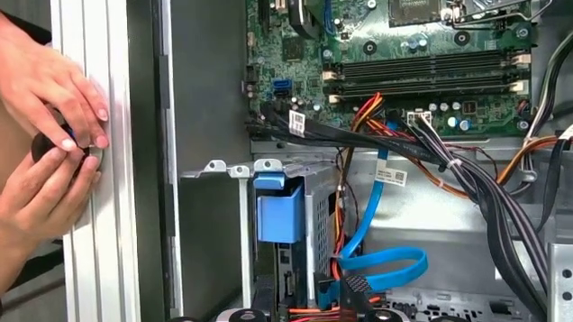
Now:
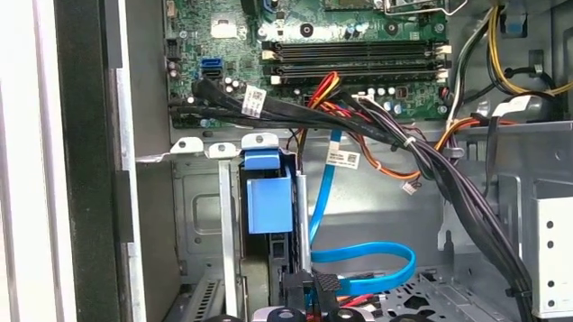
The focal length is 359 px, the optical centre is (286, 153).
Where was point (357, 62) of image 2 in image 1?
[421, 77]
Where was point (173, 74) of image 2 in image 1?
[250, 95]
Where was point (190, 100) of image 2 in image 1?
[262, 118]
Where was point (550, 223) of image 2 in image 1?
[566, 271]
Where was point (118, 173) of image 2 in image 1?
[166, 186]
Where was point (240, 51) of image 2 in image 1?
[307, 72]
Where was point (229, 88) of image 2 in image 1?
[295, 106]
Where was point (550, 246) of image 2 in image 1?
[566, 298]
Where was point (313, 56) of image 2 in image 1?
[375, 73]
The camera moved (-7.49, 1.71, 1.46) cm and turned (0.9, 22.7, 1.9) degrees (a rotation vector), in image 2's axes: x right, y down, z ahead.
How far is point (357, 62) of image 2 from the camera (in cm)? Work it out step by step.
Same point in image 1: (421, 77)
Lens distortion: small
With the camera's turn undone = (421, 77) rotated by (-0.9, -22.7, -1.9) degrees = (270, 86)
Disparity in x = 270 - 357 = -87 px
Pixels from centre = 270 - 286 = -16 px
Depth = (focal length * move right - pixels from centre * move ahead) / disparity = (359 * (-7.49) - (-16) * 1.46) / (-87) = (-2688.91 - (-23.36)) / (-87) = -2665.55 / (-87) = 30.6 cm
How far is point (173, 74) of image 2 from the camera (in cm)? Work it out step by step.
Same point in image 1: (250, 95)
Lens distortion: small
With the camera's turn undone = (250, 95) rotated by (-0.9, -22.7, -1.9) degrees = (90, 98)
Disparity in x = 90 - 173 = -83 px
Pixels from centre = 90 - 286 = -196 px
Depth = (focal length * move right - pixels from centre * move ahead) / disparity = (359 * (-7.49) - (-196) * 1.46) / (-83) = (-2688.91 - (-286.16)) / (-83) = -2402.75 / (-83) = 28.9 cm
